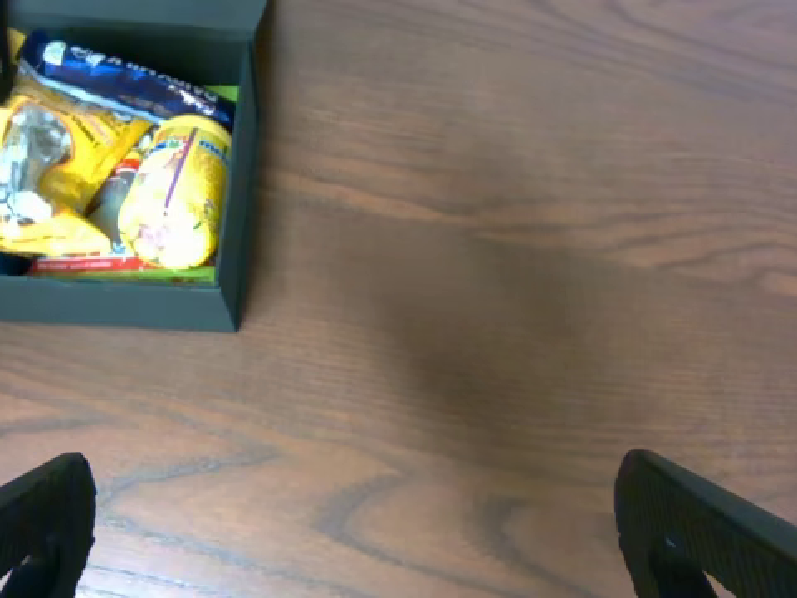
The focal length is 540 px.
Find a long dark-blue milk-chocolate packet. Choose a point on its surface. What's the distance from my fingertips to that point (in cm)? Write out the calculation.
Where the fingertips would meet: pixel (345, 494), depth ≈ 9.5 cm
Long dark-blue milk-chocolate packet: pixel (122, 85), depth ≈ 35.3 cm
Forward = object depth − fingertip depth = 35.3 − 9.5 = 25.8 cm
Right of the fingertips ≈ -14.8 cm
Down from the fingertips ≈ -17.4 cm
Straight-line distance = √(forward² + right² + down²) = √(25.8² + (-14.8)² + (-17.4)²) = 34.5 cm
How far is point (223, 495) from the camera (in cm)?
32.1
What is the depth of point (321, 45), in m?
0.46
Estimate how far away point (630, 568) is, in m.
0.09
